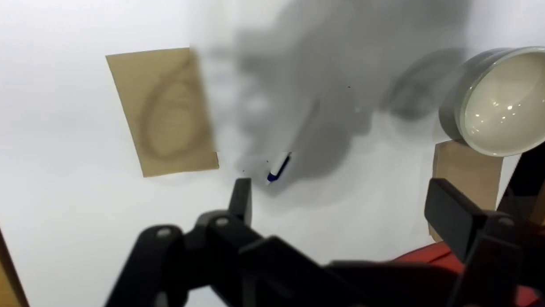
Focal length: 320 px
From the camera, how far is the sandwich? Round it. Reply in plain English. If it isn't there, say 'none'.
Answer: none
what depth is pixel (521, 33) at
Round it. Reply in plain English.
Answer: Its depth is about 39 cm.
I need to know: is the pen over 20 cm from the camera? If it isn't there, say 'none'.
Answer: Yes
